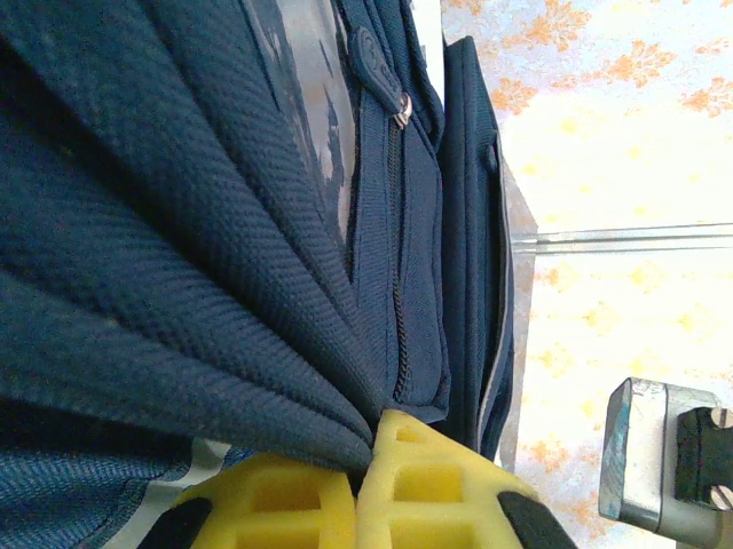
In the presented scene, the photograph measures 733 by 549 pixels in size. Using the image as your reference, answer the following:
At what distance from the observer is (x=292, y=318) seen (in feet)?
0.211

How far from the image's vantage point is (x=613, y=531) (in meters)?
0.593

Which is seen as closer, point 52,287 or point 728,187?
point 52,287

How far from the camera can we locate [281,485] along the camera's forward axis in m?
0.071

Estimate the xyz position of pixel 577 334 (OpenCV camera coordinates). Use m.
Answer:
(0.346, 0.094, 0.714)

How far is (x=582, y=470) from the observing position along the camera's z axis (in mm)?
639

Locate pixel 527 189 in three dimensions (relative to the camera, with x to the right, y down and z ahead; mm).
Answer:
(247, -128, 666)

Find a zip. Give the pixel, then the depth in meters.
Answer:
[395, 275], 0.153 meters

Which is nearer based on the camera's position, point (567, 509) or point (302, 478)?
point (302, 478)

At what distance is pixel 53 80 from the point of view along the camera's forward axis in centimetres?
4.1

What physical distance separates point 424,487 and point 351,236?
0.265 ft

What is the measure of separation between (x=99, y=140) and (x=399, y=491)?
6.5 cm

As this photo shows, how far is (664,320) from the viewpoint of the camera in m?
0.652

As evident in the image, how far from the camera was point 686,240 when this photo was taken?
660 millimetres

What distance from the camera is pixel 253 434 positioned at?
0.182 feet

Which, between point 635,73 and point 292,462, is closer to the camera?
point 292,462

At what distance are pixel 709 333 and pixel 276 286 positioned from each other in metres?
0.747

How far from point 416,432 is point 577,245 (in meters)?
0.756
